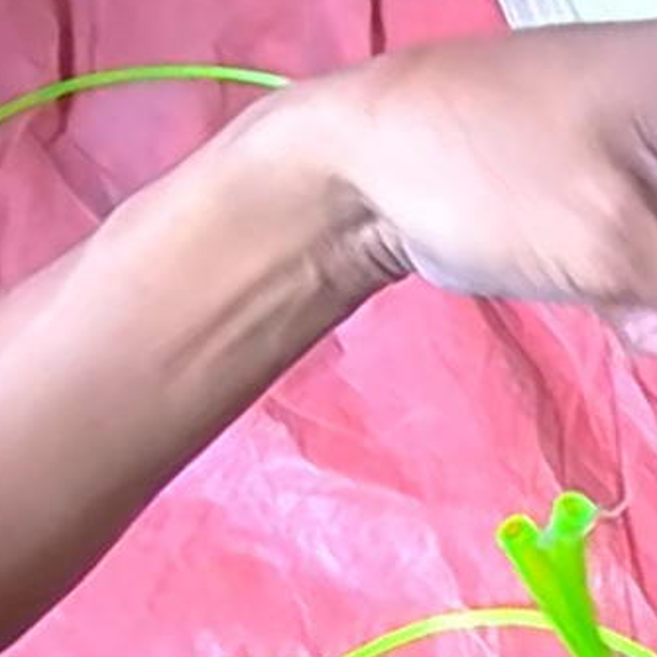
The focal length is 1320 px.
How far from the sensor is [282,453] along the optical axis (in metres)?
1.43

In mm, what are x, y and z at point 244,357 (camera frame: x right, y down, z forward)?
(-20, 7, 321)

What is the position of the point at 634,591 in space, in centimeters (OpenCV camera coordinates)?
(31.1, 26.5, 136.0)

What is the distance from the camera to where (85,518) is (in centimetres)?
34.9

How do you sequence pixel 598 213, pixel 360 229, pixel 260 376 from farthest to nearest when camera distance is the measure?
pixel 260 376 → pixel 360 229 → pixel 598 213

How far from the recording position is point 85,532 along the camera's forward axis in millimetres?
354

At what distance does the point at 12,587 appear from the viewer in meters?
0.36

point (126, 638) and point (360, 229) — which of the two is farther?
point (126, 638)

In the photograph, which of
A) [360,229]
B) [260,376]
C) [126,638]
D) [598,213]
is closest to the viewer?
[598,213]

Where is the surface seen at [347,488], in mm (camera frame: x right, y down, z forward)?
(21, 166, 1415)

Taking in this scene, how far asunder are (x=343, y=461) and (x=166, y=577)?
220 millimetres

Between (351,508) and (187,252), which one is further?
(351,508)

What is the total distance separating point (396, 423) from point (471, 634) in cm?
23.6

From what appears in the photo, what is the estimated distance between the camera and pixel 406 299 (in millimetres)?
1442

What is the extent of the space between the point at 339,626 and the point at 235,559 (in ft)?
0.42

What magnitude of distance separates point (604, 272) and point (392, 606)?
3.852ft

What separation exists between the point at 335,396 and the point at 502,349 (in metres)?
0.19

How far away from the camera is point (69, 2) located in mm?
1692

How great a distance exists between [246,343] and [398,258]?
44mm

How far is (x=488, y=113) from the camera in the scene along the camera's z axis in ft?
0.83

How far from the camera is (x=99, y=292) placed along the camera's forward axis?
317 millimetres

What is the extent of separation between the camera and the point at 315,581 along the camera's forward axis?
4.599 feet
